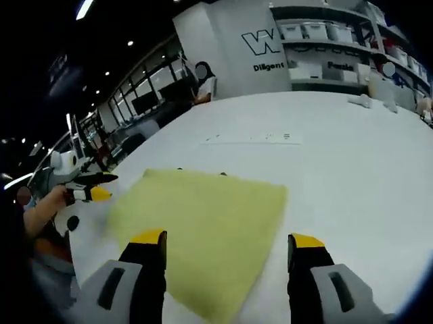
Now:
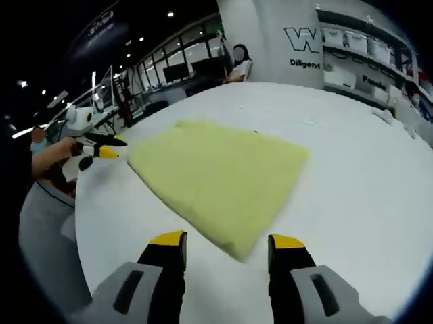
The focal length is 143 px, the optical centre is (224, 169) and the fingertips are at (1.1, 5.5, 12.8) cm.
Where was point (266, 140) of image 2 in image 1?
[239, 182]
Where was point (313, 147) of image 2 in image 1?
[292, 172]
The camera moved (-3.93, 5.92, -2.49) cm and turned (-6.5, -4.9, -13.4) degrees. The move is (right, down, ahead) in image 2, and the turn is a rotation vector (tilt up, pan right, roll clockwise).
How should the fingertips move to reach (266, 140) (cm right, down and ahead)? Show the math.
Match in image 1: (239, 182)
Lens distortion: too large to triangulate
Depth ≈ 26.1 cm
Right of the camera ≈ 8.2 cm
Down from the camera ≈ -5.7 cm
From the fingertips = (right, down, depth) − fingertips = (8.2, -5.7, 26.1) − (1.1, 5.5, 12.8) = (7.1, -11.2, 13.3) cm
Between the fingers? no
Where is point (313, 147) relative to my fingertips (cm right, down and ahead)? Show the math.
Match in image 1: (292, 172)
Lens distortion: too large to triangulate
Depth ≈ 23.3 cm
Right of the camera ≈ 17.1 cm
Down from the camera ≈ -4.2 cm
From the fingertips = (right, down, depth) − fingertips = (17.1, -4.2, 23.3) − (1.1, 5.5, 12.8) = (16.0, -9.7, 10.5) cm
Between the fingers? no
